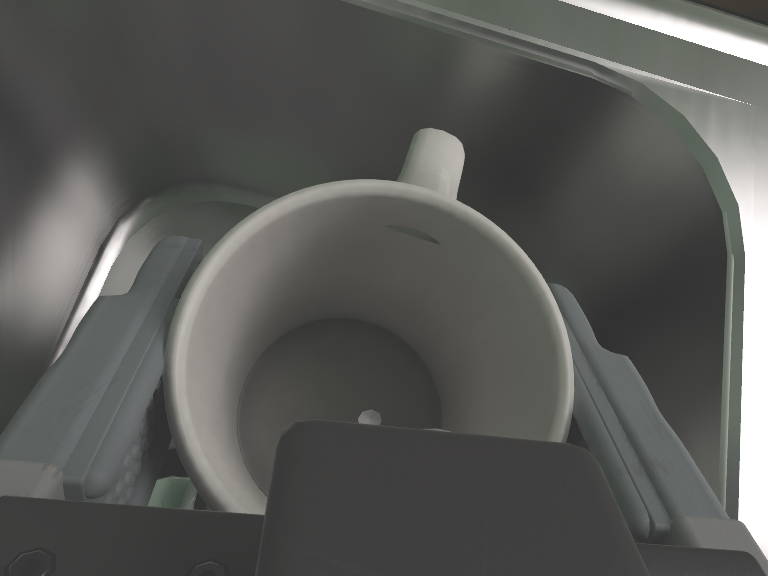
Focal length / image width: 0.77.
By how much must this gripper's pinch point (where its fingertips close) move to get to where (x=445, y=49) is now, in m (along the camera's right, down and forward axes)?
(0.024, -0.078, 0.024)

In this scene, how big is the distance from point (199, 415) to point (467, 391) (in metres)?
0.084

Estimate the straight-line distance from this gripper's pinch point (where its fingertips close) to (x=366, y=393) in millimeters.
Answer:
53

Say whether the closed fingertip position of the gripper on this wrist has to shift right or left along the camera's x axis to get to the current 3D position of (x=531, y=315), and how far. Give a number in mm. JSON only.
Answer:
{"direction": "right", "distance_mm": 37}

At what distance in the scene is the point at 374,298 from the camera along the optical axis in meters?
0.187

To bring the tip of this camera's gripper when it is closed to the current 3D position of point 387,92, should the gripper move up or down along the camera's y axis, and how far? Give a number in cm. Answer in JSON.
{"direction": "up", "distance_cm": 7.2}

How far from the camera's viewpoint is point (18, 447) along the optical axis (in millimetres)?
84

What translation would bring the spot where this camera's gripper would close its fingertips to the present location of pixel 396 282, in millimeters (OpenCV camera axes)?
(8, -6, 12)

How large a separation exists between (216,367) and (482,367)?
0.228 feet

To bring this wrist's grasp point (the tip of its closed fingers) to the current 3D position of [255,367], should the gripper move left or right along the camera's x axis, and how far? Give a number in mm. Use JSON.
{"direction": "left", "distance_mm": 38}

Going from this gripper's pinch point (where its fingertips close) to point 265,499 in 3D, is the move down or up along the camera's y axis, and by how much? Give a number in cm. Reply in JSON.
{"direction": "down", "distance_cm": 5.6}

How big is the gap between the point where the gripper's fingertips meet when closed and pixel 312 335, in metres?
0.052

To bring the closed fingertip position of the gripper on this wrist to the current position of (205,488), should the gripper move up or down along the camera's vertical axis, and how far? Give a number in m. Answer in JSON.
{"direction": "down", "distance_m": 0.030}

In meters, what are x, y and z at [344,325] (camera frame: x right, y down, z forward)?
(-0.014, 0.013, 0.208)

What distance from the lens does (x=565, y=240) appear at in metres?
0.236

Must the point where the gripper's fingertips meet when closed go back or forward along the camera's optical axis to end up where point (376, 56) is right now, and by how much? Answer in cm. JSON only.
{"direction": "forward", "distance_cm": 3.2}

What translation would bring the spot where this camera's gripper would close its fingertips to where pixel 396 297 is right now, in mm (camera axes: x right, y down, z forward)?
(9, -2, 22)

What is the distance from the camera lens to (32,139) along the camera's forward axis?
0.652ft

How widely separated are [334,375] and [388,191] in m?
0.091

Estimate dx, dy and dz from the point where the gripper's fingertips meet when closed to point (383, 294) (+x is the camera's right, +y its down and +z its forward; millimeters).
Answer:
(5, -3, 24)
